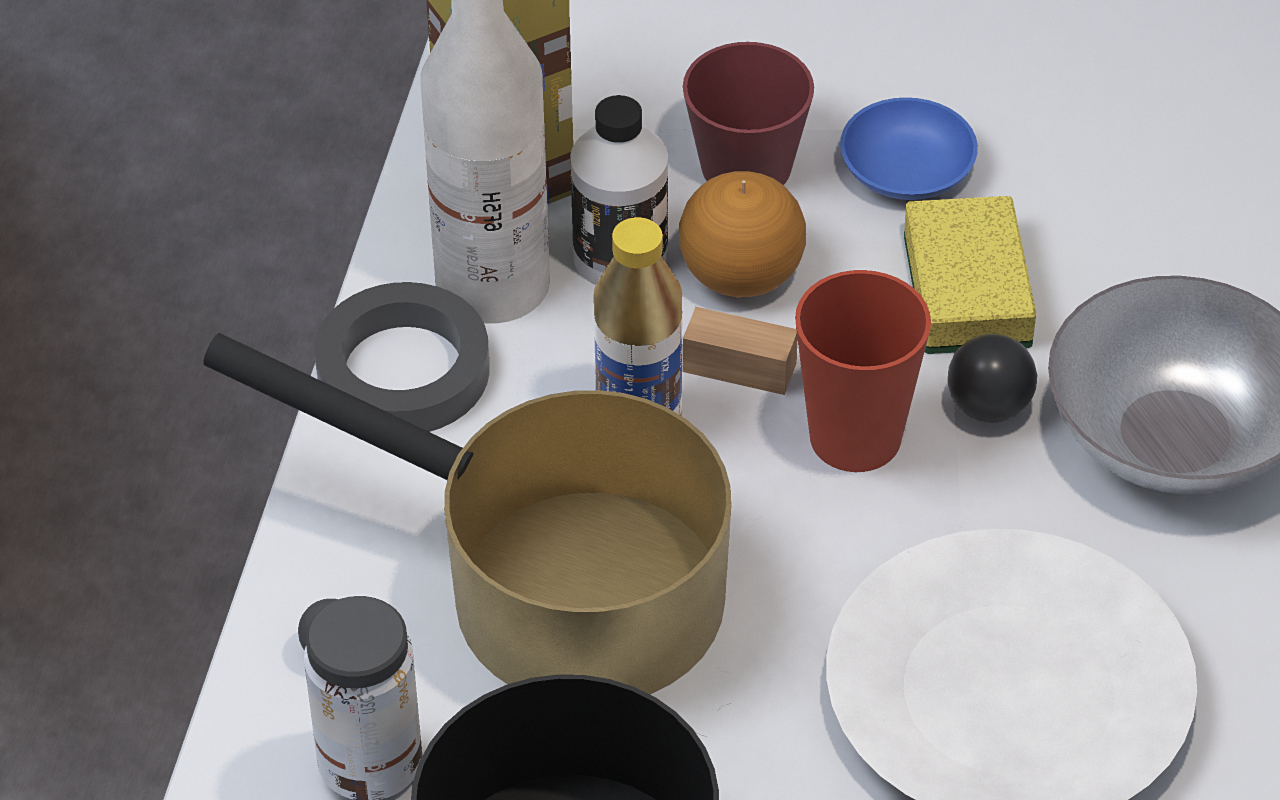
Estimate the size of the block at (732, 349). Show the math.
True span ≈ 7.4 cm
Edge pixels: (683, 338), (795, 363)
Span in the image = √((795 - 683)² + (363 - 338)²) = 115 px
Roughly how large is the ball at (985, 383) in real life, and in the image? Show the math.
True span ≈ 5.6 cm
Edge pixels: (960, 409), (1023, 346)
Span in the image = √((1023 - 960)² + (409 - 346)²) = 89 px
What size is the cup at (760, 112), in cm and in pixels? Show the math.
True span ≈ 8.0 cm
Edge pixels: (687, 109), (807, 115)
Span in the image = √((807 - 687)² + (115 - 109)²) = 120 px
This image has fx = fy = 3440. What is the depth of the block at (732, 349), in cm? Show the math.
Distance = focal length × true span / span in the image = 3440 × 7.4 / 115 = 221.4 cm
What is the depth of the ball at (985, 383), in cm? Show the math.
Distance = focal length × true span / span in the image = 3440 × 5.6 / 89 = 216.4 cm
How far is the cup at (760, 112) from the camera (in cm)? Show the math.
Distance = focal length × true span / span in the image = 3440 × 8.0 / 120 = 229.3 cm
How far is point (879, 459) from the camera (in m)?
2.161
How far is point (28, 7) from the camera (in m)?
3.674
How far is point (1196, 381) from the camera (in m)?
2.208
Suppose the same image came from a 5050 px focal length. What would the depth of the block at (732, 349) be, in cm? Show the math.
Distance = focal length × true span / span in the image = 5050 × 7.4 / 115 = 325.0 cm
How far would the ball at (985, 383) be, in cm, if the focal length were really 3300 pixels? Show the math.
Distance = focal length × true span / span in the image = 3300 × 5.6 / 89 = 207.6 cm
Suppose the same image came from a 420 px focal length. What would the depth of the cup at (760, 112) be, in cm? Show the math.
Distance = focal length × true span / span in the image = 420 × 8.0 / 120 = 28.0 cm
